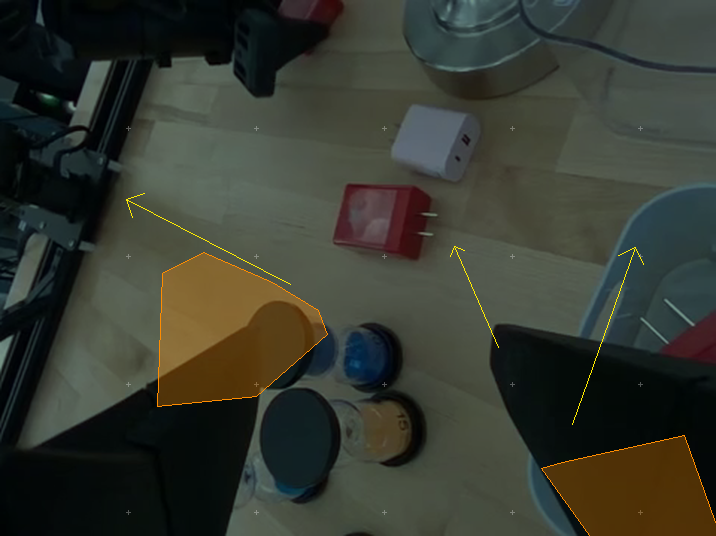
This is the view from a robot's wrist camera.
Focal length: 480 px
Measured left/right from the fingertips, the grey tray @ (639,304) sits thirteen centimetres right.
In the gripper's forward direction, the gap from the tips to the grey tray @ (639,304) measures eleven centimetres.
